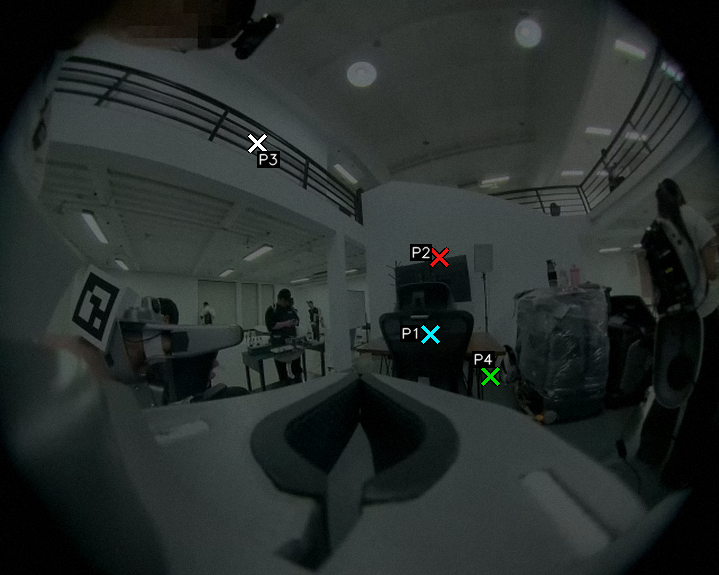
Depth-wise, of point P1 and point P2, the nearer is point P1.
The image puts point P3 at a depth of 1.81m.
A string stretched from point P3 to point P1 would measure 3.17m.
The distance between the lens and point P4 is 1.69m.
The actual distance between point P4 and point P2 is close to 1.92m.
